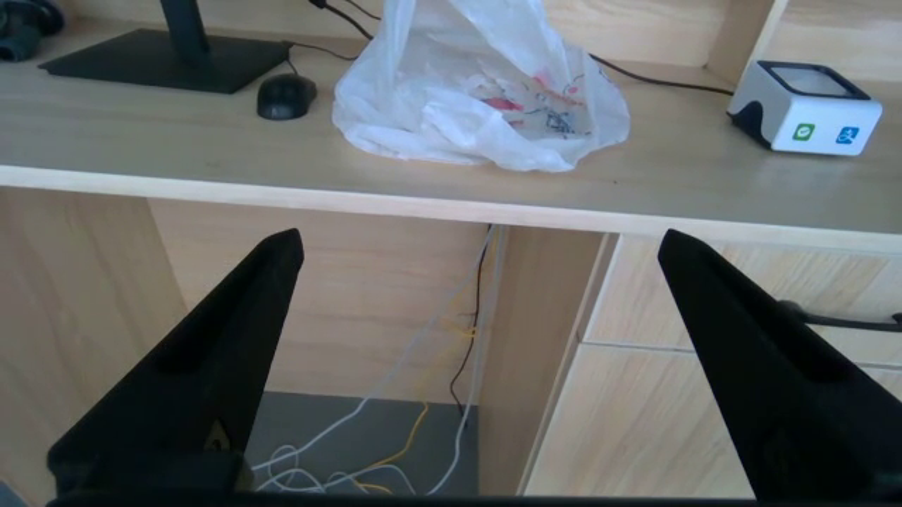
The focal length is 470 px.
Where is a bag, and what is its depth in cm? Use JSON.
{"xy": [479, 85], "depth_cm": 58.1}
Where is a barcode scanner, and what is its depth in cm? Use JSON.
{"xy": [811, 114], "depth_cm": 47.4}
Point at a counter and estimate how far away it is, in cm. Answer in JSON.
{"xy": [465, 195], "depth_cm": 37.2}
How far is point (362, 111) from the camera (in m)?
0.440
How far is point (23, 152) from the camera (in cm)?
38.3
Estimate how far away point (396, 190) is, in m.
0.371
